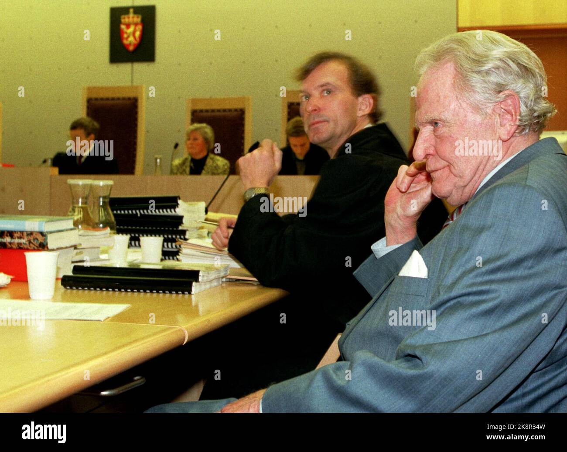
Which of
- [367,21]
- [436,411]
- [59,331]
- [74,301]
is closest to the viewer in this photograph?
[436,411]

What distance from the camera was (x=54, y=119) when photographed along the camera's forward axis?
656 cm

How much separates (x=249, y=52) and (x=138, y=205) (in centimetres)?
426

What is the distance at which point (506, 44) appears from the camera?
103cm

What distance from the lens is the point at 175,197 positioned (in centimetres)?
206

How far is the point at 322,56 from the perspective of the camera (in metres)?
2.01

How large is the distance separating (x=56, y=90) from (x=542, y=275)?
6.49 meters

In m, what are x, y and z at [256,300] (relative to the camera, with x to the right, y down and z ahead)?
(-0.06, 0.16, 1.41)

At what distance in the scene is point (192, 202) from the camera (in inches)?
82.9

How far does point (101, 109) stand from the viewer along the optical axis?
4.64 m

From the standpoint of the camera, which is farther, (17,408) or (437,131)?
(437,131)

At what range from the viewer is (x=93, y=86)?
481 cm

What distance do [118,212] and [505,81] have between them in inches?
55.9

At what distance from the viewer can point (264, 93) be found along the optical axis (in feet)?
19.8

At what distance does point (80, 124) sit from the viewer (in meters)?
4.88

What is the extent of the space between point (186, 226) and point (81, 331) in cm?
107

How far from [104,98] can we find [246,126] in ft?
3.53

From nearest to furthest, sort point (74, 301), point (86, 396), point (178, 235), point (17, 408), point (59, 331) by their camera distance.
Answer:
point (17, 408) < point (59, 331) < point (74, 301) < point (86, 396) < point (178, 235)

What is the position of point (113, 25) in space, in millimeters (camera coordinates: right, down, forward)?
(-1687, -1988, 6352)

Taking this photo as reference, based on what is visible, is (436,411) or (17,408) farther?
(436,411)

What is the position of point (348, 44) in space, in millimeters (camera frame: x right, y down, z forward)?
(584, -1637, 5770)

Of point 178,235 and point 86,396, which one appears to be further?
point 178,235
